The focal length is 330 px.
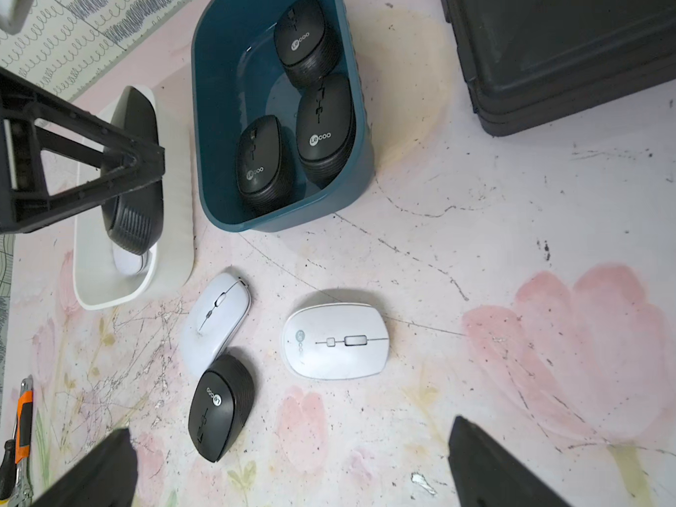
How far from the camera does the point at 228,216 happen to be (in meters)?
0.307

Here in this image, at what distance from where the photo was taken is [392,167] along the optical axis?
29.8cm

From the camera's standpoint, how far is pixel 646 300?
0.224m

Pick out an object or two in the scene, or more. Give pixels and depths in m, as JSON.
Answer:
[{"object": "black case", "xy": [589, 43], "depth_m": 0.195}, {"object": "white tub", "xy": [175, 253], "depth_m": 0.341}]

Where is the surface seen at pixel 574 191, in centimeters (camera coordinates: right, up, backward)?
(15.3, 3.8, -24.6)

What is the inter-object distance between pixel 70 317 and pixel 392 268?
1.685 feet

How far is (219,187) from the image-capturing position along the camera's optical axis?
315 mm

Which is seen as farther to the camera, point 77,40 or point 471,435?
point 77,40

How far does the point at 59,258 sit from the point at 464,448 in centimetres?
66.8

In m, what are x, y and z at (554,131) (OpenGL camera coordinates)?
(0.147, 0.079, -0.256)

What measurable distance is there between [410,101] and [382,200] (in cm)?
8.3

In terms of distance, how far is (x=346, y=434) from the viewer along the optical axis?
0.280 meters

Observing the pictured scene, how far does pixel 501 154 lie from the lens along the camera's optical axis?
26.6 centimetres

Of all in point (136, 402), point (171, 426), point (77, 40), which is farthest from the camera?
point (77, 40)

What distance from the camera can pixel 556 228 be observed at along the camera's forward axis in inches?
9.69

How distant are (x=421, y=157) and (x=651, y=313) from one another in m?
0.169

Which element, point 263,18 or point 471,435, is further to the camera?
point 263,18

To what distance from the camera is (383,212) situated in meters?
0.295
